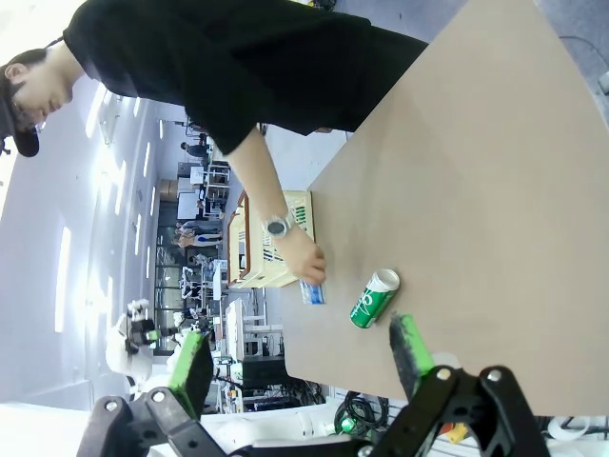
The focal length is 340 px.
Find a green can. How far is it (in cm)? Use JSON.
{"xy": [373, 298], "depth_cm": 60.9}
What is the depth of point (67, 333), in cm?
288.2
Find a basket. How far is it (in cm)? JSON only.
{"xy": [258, 271], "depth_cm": 92.6}
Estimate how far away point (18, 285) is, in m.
2.187
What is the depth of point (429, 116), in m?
0.534
